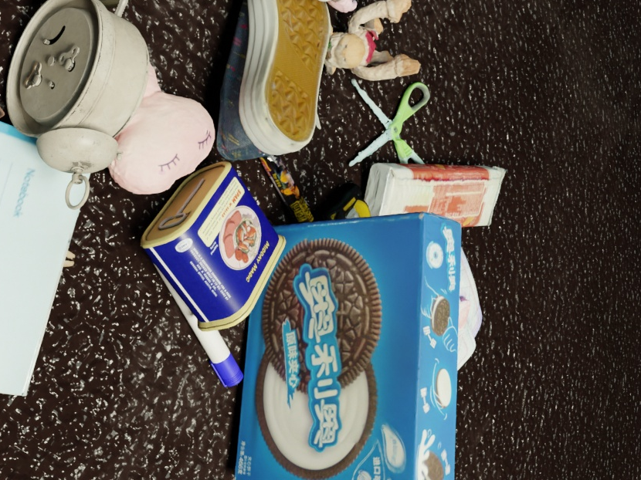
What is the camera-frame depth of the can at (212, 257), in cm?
59.4
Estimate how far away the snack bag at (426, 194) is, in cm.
83.3
